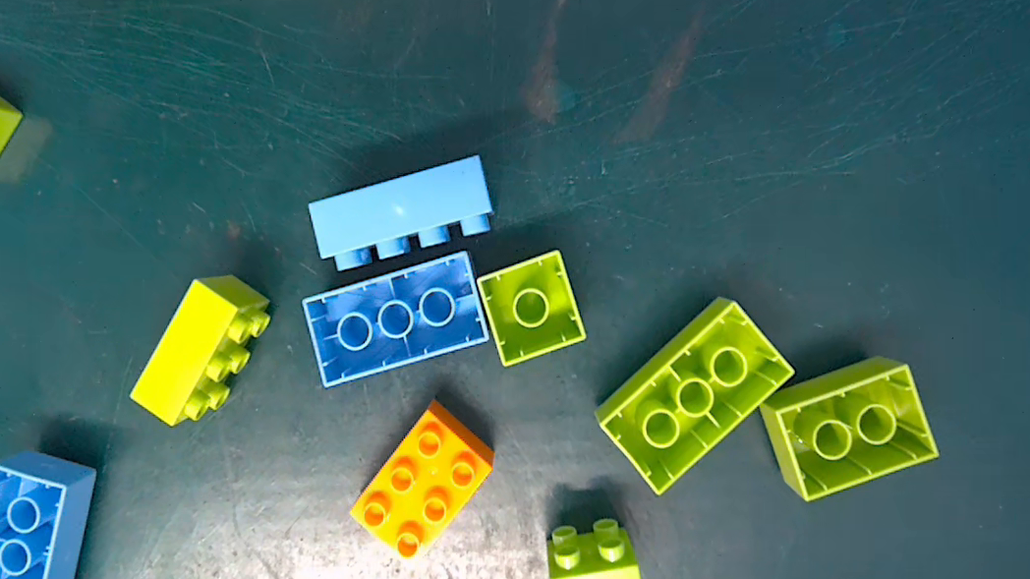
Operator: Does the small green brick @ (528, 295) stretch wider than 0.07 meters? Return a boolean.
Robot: false
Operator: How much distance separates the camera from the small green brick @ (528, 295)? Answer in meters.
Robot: approx. 0.250 meters
